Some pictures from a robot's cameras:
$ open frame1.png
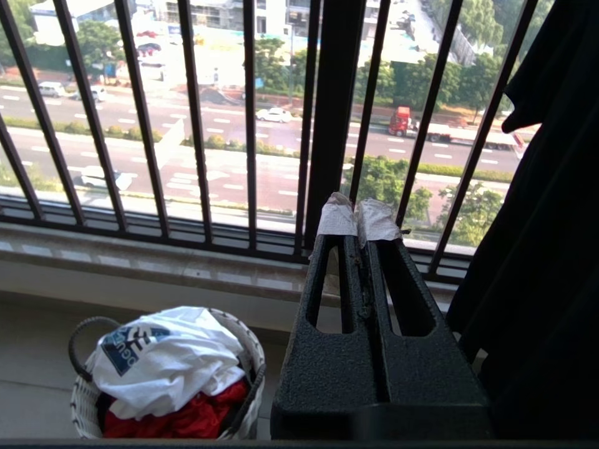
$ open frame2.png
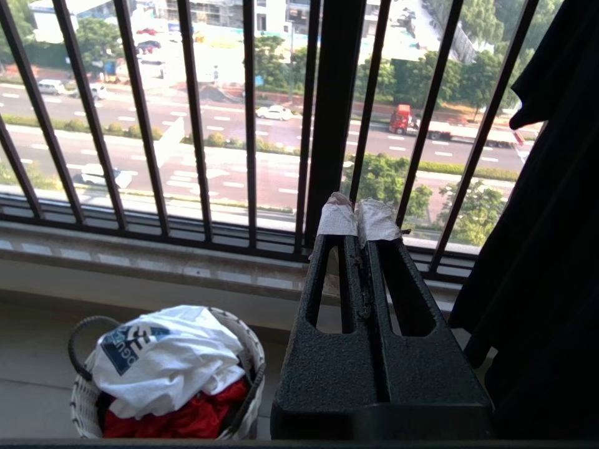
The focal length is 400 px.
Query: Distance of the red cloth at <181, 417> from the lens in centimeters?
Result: approximately 76.4 centimetres
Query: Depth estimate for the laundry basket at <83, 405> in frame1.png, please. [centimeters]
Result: approximately 83.9 centimetres
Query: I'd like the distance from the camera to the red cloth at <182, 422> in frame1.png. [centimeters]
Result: approximately 76.5 centimetres
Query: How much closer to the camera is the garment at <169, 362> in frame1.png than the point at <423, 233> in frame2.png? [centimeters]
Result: 32.5 centimetres
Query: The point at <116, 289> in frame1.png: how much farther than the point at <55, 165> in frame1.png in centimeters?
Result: approximately 17.0 centimetres
